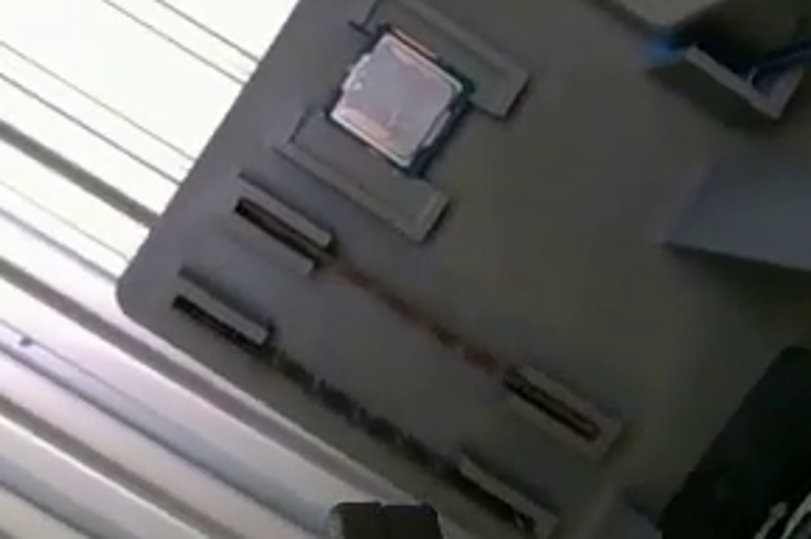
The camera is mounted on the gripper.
1. I need the width of the small square silver chip. A rough figure will do.
Approximately 4 cm.
